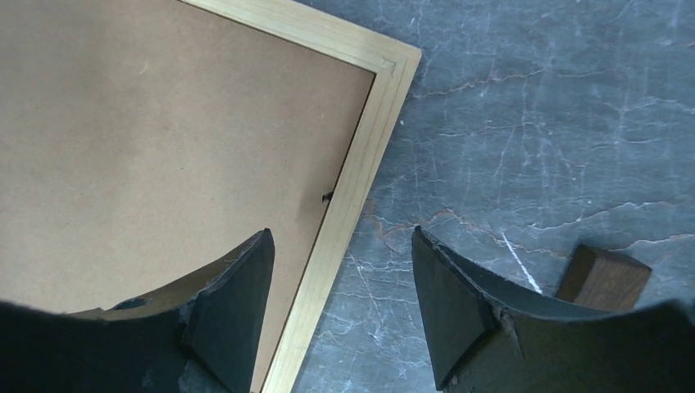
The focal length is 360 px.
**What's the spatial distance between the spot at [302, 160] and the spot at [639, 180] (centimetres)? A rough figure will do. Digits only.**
17

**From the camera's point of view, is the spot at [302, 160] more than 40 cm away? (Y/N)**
N

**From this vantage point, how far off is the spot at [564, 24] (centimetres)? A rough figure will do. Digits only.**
16

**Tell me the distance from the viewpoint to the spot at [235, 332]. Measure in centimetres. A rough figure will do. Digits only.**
10

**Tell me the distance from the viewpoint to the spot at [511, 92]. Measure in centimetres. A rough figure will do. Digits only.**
17

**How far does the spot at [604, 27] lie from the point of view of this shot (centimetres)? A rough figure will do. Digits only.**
16

